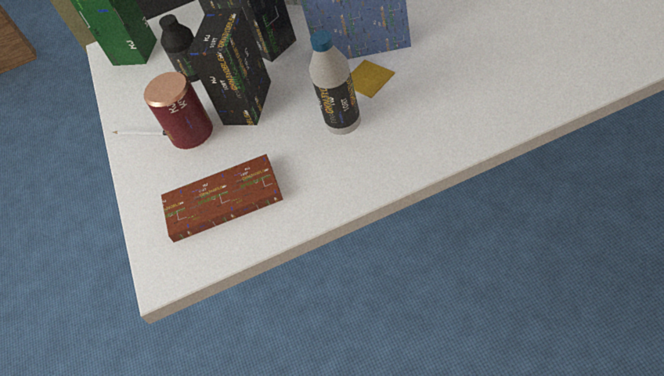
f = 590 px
Q1. How far does the box near (x=230, y=66) sit from the can near (x=178, y=110)? Answer in inches.
A1. around 4.2 in

Q2. How far does the bottle near (x=178, y=45) sit from the point at (x=134, y=36)? Answer in inches.
A2. around 5.4 in

Q3. How far does the point at (x=282, y=48) sit from the point at (x=271, y=276)? Answer in inches.
A3. around 35.4 in

Q4. How far does the point at (x=459, y=343) sit from the point at (x=251, y=39)? Answer in inches.
A4. around 39.6 in

Q5. How far does the point at (x=206, y=99) sit from the point at (x=9, y=313)? Answer in inches.
A5. around 51.7 in

Q6. Tell me the distance from the camera to the bottle near (x=178, y=45). Answer in inches.
A6. around 39.4 in

Q7. distance camera the point at (x=134, y=36)
Answer in inches.
A7. around 42.6 in

Q8. Pick the nearer of the point at (x=271, y=276) and the box near (x=230, y=66).
A8. the box near (x=230, y=66)

